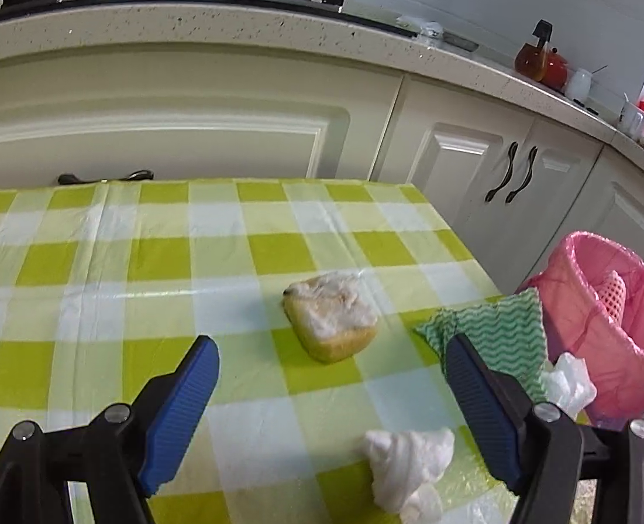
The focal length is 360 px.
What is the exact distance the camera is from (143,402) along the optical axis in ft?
0.265

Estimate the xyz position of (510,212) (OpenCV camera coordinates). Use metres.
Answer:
(0.399, -0.103, 0.688)

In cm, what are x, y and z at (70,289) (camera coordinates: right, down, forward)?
(-21.1, 2.5, 24.9)

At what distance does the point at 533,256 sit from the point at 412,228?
0.630 metres

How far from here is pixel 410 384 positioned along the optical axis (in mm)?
261

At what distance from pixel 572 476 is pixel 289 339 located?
234 millimetres

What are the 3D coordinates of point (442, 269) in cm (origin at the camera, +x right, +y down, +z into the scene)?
(13.1, 0.8, 37.9)

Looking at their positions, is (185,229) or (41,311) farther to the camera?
(185,229)

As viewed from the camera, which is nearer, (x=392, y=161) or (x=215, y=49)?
(x=215, y=49)

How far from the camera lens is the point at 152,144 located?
37.9 cm

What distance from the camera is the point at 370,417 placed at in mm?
235

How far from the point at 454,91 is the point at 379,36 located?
6.50 inches

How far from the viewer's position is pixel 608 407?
27.2cm

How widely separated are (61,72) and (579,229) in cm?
104.5

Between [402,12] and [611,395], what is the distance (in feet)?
3.423

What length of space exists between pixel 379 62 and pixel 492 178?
13.71 inches

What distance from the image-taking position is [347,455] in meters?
0.210

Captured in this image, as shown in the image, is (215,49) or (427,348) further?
(215,49)

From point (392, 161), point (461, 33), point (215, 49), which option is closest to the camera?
point (215, 49)

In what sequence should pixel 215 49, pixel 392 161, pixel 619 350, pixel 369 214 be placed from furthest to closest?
1. pixel 392 161
2. pixel 369 214
3. pixel 215 49
4. pixel 619 350

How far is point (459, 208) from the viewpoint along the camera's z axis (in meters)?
0.628

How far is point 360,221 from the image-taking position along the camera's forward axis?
41.3 cm

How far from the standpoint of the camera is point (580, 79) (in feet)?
2.452
